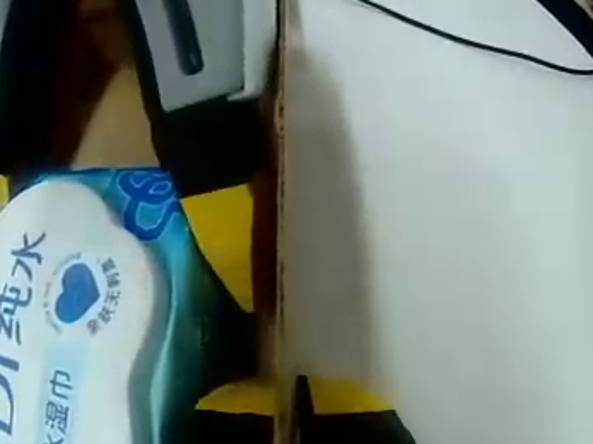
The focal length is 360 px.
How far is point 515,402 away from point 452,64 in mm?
207

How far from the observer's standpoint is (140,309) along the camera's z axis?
0.243 ft

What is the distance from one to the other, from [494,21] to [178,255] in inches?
12.57

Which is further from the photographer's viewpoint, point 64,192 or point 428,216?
point 428,216

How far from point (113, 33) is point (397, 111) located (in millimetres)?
191

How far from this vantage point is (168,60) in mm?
73

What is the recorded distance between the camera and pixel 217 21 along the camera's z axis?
0.223 ft

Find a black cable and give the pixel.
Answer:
(440, 33)

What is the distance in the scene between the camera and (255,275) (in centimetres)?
10.2

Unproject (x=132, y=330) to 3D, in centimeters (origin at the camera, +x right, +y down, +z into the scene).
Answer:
(-3.6, 2.4, 7.2)

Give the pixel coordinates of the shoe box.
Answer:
(274, 144)

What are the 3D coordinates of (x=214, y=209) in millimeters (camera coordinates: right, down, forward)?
(-21, -3, 89)

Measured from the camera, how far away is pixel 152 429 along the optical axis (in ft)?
0.216

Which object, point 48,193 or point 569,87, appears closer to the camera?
point 48,193

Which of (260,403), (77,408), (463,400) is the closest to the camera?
(77,408)

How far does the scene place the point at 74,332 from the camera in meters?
0.069

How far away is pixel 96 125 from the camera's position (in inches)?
7.65

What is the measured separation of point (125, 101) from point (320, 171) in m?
0.135

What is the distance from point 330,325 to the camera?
5.25 inches
